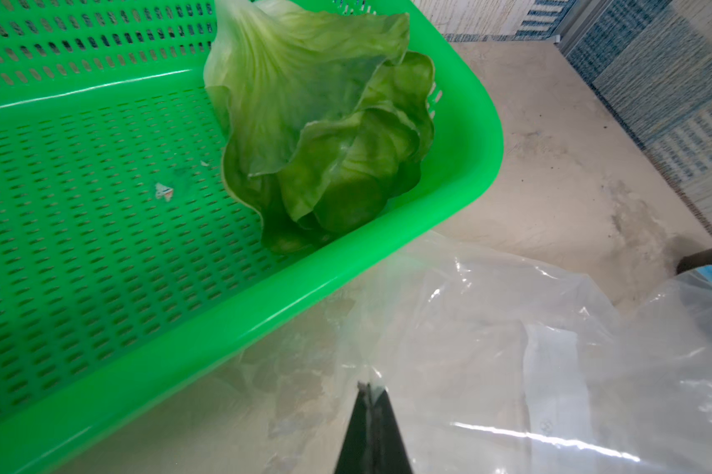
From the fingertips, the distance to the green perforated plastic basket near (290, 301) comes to 1.7 in.
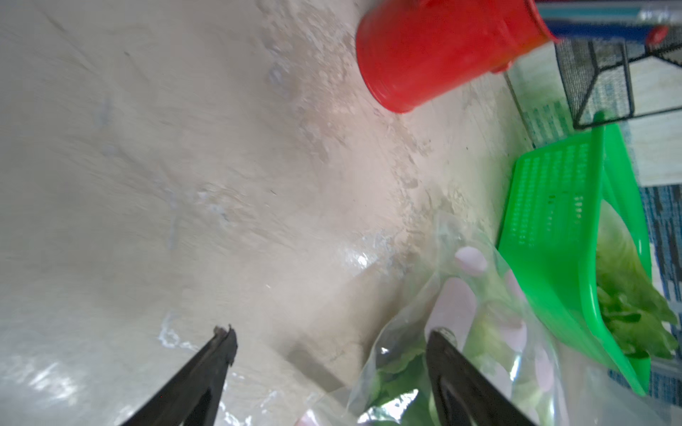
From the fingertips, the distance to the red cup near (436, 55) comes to 7.0 in.
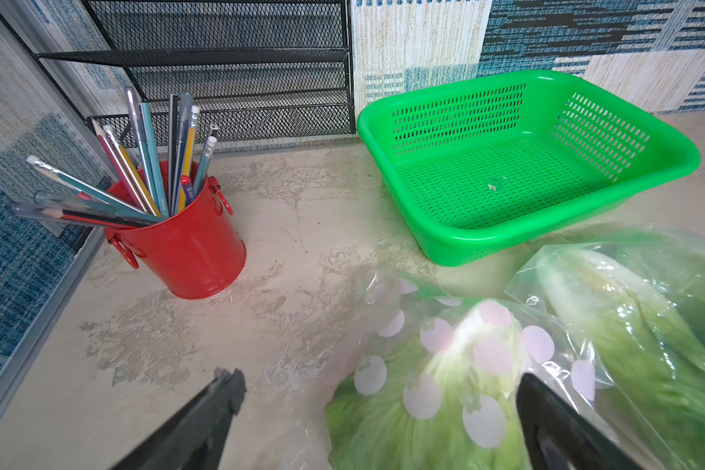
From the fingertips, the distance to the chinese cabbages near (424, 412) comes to 4.1 in.
